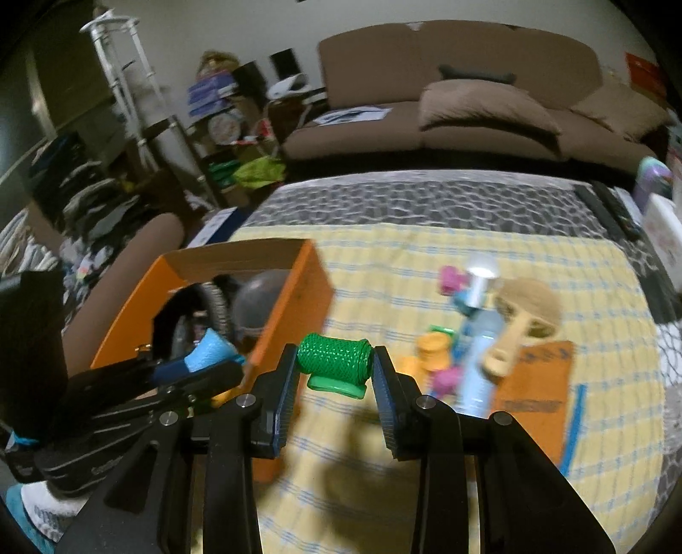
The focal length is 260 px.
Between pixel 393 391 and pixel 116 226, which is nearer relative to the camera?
pixel 393 391

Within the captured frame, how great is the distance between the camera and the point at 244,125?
54.44 inches

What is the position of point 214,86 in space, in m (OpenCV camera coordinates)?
(-0.800, -1.305, 1.243)

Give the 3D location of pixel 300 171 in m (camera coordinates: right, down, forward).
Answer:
(-0.161, -0.521, 1.139)

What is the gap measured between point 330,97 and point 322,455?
1.674m

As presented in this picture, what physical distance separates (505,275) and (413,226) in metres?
0.162

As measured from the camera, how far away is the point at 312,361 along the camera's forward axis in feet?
0.371

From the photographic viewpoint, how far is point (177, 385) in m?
0.118

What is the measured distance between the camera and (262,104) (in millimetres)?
1451

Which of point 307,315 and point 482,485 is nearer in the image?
point 482,485

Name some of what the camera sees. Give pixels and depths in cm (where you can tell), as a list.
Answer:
- yellow checked cloth (426, 256): 34.0 cm
- tan wooden brush (520, 320): 19.3 cm
- orange card (537, 384): 15.8 cm
- box (294, 315): 23.6 cm
- green mesh roller (335, 356)
- tube bottle (475, 341): 19.2 cm

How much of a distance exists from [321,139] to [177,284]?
2.801 feet

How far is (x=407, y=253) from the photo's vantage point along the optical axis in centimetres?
35.2

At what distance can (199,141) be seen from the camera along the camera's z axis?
58.35 inches

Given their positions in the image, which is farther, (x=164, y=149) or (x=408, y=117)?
(x=164, y=149)

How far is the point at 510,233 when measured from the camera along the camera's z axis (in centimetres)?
32.1

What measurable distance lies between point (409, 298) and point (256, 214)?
1.370 ft

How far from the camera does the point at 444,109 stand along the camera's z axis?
703 millimetres
